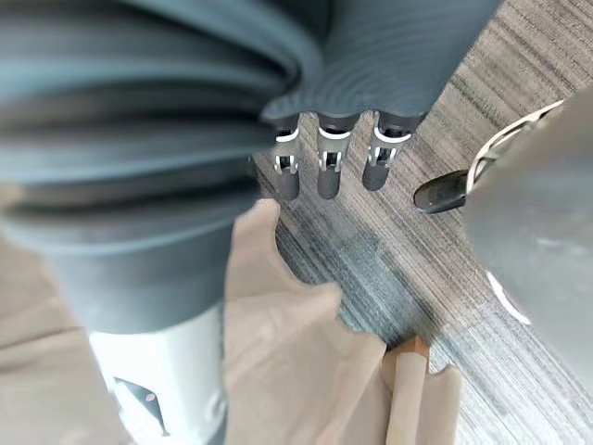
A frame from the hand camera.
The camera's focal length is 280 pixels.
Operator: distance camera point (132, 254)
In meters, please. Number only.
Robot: 0.053
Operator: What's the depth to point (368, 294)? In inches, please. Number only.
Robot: 24.5
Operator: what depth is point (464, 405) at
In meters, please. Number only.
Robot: 0.569
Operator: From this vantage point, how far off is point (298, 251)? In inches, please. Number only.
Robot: 26.3
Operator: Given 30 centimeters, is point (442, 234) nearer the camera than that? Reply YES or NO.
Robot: NO
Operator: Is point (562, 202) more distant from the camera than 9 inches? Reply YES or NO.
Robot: NO
